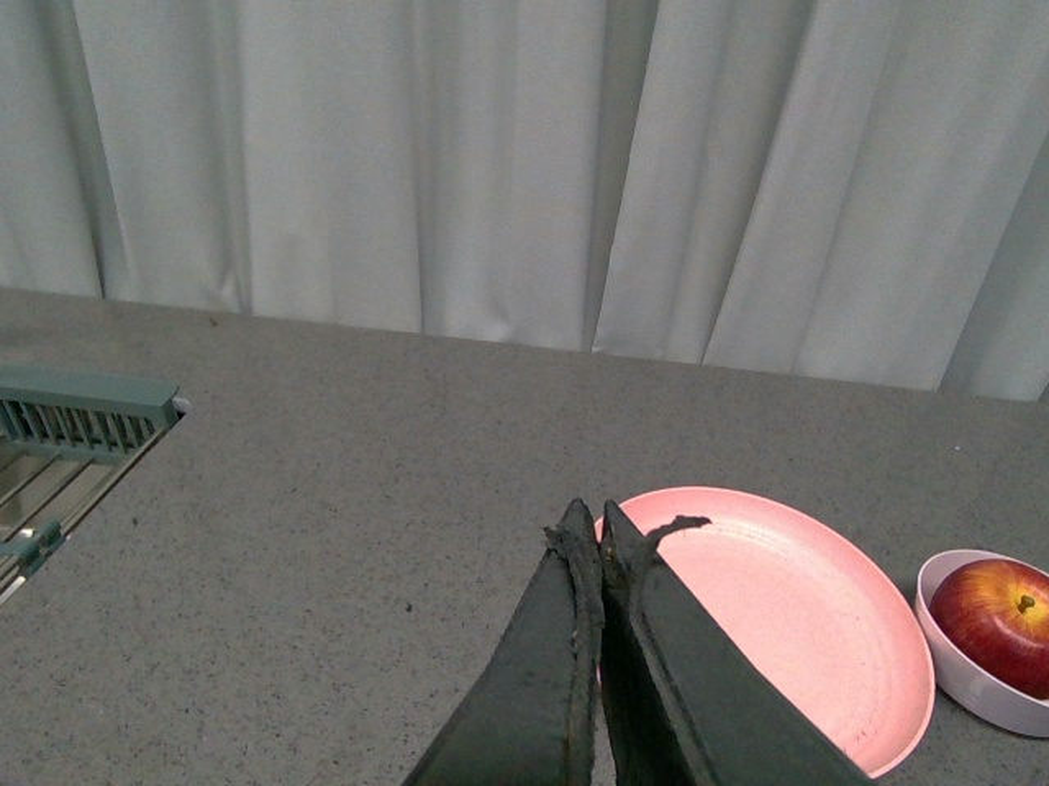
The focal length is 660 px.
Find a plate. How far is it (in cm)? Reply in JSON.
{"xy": [803, 601], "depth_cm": 45.4}
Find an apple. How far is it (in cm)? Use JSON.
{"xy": [989, 606], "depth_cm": 38.5}
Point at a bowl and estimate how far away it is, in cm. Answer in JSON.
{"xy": [992, 700], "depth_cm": 37.7}
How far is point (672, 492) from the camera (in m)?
0.505
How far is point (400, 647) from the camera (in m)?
0.410
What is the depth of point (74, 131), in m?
0.705
